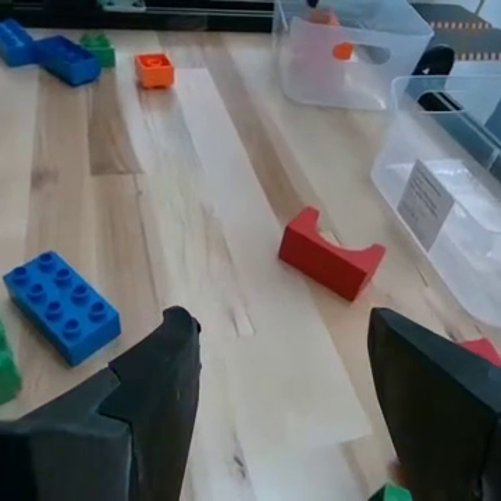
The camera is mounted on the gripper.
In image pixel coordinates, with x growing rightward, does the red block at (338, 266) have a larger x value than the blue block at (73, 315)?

yes

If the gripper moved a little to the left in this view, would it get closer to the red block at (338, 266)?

no

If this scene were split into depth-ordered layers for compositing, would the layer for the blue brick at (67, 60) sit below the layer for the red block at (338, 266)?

yes

